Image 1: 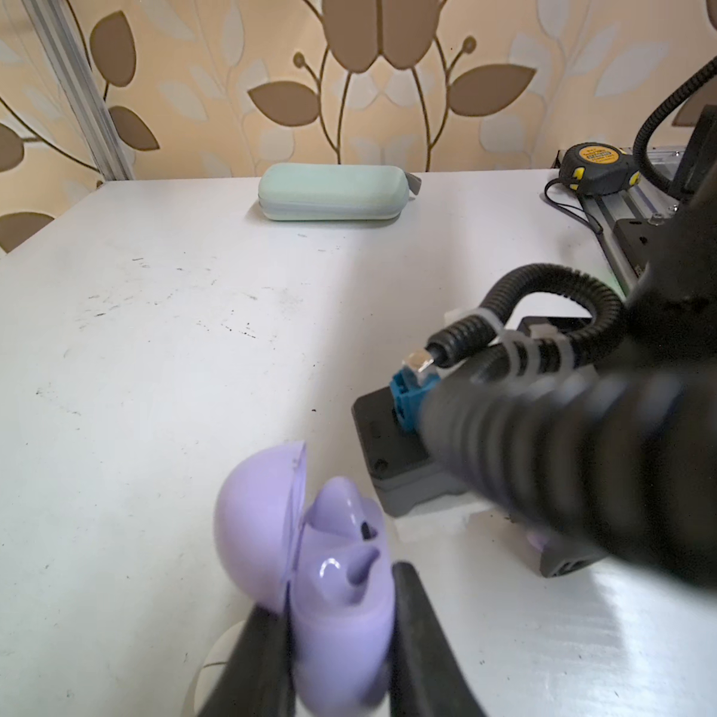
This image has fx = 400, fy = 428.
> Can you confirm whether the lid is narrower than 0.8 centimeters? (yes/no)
No
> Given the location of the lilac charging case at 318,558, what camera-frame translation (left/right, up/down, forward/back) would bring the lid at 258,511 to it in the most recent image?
Right by 1.2 centimeters, down by 0.8 centimeters, back by 0.3 centimeters
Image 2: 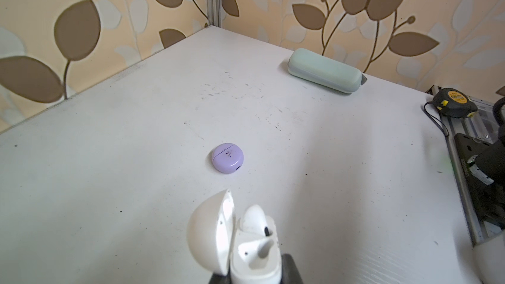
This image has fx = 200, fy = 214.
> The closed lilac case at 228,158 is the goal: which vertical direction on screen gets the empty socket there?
Up
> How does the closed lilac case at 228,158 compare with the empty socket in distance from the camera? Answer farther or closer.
Farther
